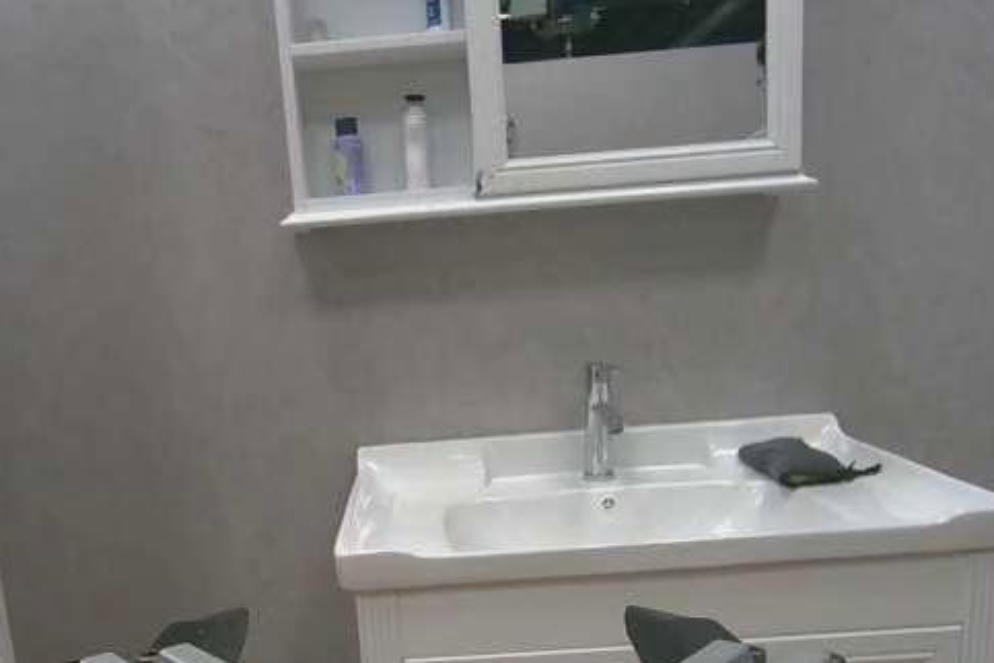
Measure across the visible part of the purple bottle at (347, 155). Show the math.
Physical span ≈ 10.9 cm
Edge pixels: (342, 117), (353, 195)
Apparent span = √((353 - 342)² + (195 - 117)²) = 79 px
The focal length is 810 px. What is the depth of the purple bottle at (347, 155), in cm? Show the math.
Depth = focal length · physical span / apparent span = 810 · 10.9 / 79 = 111.8 cm
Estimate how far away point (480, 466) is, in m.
1.254
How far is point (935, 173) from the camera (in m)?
1.176
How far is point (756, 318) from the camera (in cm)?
123.0
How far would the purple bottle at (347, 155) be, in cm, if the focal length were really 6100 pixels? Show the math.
Depth = focal length · physical span / apparent span = 6100 · 10.9 / 79 = 841.6 cm
